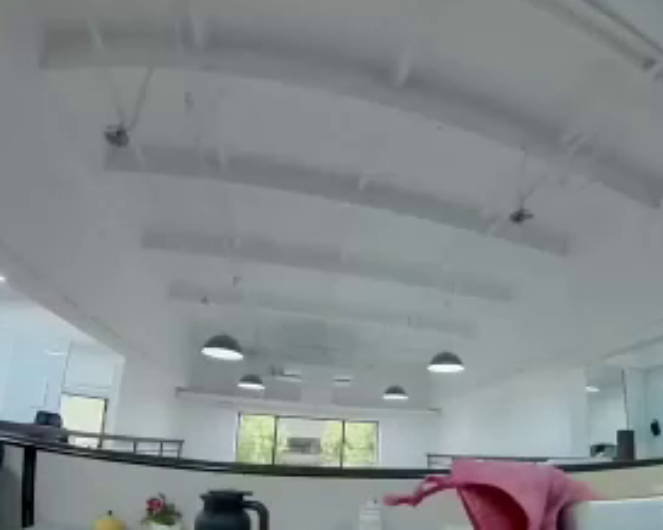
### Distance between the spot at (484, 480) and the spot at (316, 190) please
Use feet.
13.1 ft

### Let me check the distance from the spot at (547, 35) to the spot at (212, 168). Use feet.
10.6 ft

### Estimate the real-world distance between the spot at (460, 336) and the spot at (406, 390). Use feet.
4.6 ft

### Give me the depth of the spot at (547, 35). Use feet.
6.9 ft

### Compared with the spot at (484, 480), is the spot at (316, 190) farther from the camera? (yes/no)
Yes

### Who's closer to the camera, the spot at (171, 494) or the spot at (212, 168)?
The spot at (171, 494)

